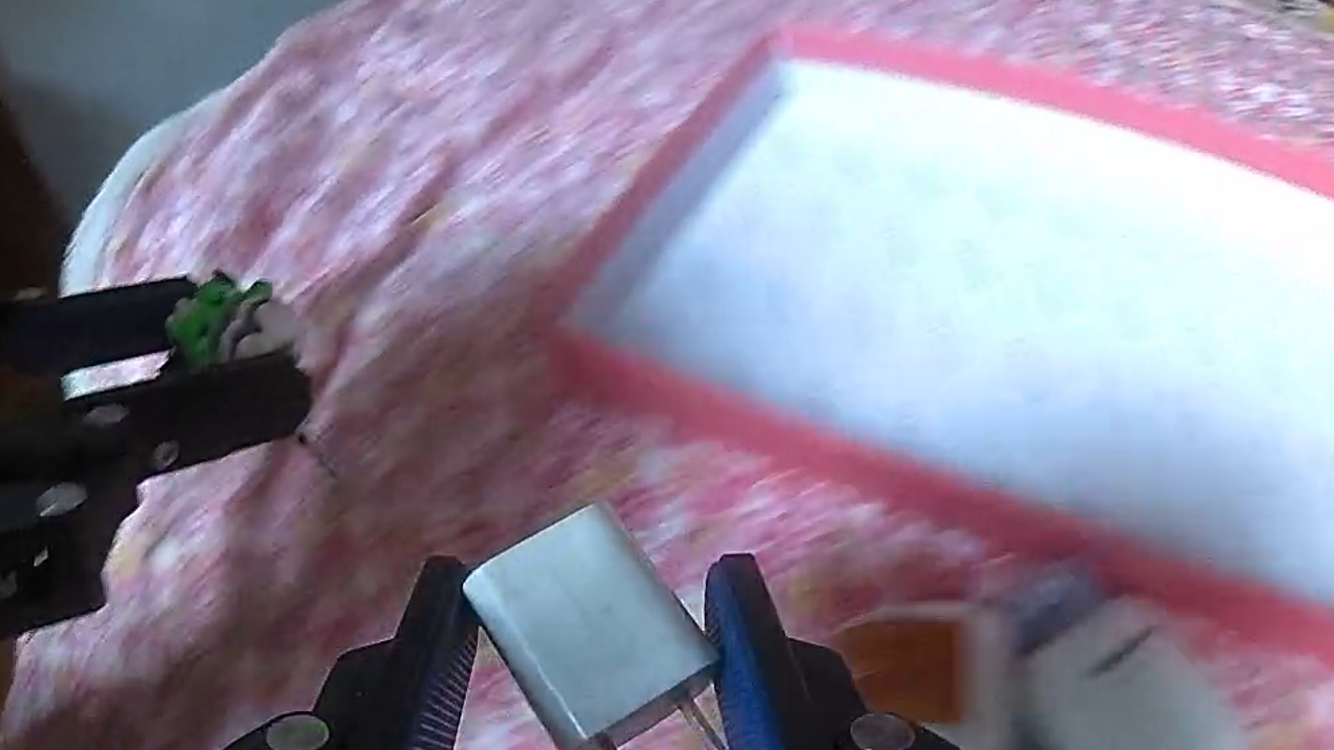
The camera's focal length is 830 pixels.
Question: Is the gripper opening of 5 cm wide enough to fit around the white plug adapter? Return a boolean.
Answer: True

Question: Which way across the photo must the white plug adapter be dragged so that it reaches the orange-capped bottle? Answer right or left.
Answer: right

